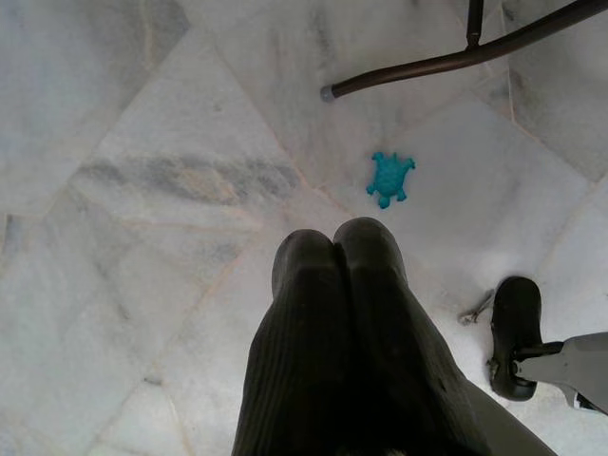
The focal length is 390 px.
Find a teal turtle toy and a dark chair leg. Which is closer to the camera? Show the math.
Teal turtle toy: at (389, 177), depth: about 63.1 cm
Dark chair leg: at (456, 62), depth: about 50.1 cm
Depths: 50.1 < 63.1
Closer to the camera: dark chair leg
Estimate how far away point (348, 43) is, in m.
0.66
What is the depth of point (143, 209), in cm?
67.3
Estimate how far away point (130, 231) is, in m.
0.67
